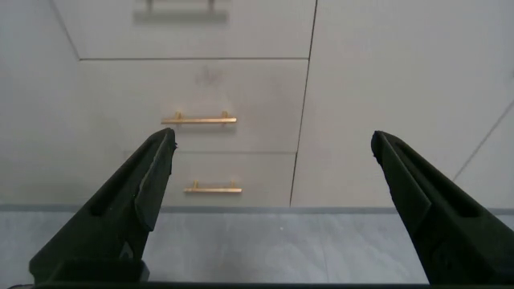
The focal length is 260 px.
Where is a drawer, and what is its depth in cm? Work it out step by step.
Pixel: (249, 28)
Edge pixels: (67, 29), (311, 29)
Size in the image = 311 - 67 = 244 px
True size ≈ 41.5 cm
Distance from the camera = focal length × true size / size in the image = 260 × 41.5 / 244 = 44.2 cm
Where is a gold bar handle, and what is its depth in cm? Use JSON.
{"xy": [233, 189], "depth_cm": 75.0}
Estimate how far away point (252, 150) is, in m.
0.664
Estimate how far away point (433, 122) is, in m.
0.622
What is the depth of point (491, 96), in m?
0.572
